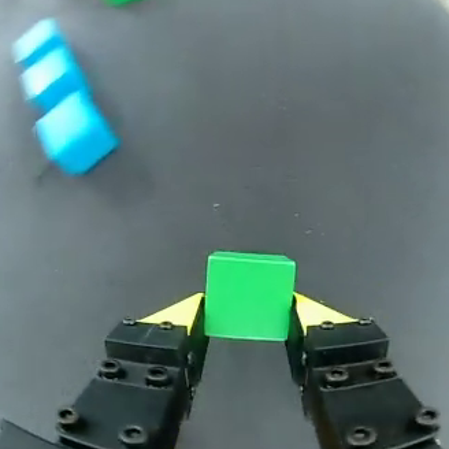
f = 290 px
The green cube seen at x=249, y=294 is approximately three centimetres in width.
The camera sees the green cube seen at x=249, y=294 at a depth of ten centimetres.
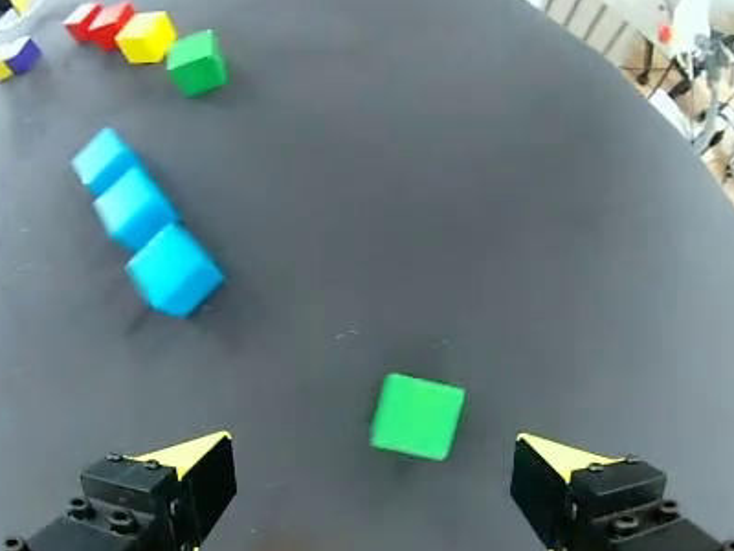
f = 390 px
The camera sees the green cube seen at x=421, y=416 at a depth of fifteen centimetres.
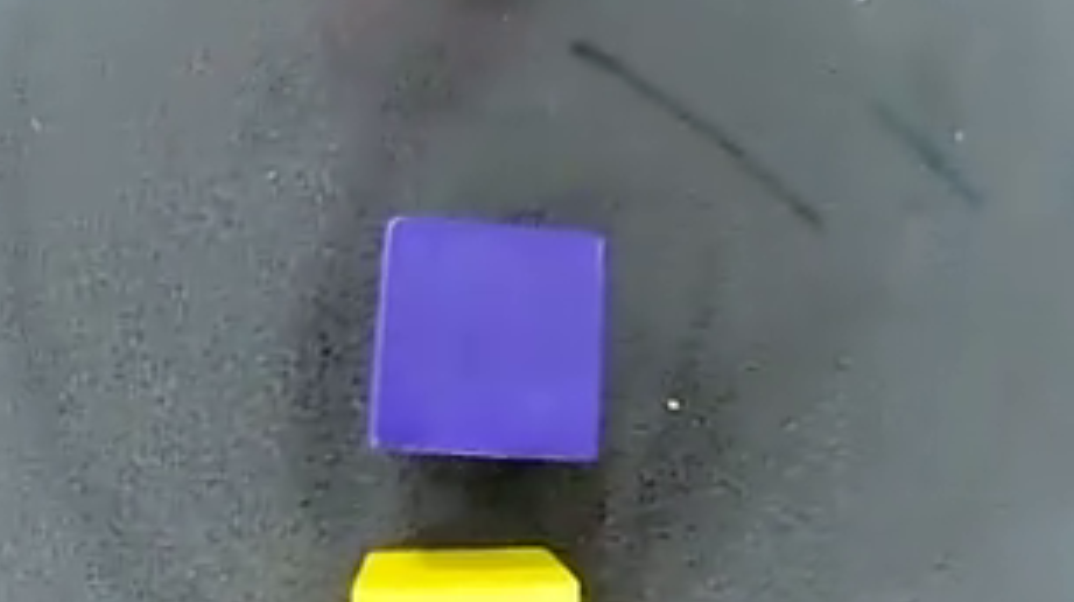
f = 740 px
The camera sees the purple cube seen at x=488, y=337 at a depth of nine centimetres.
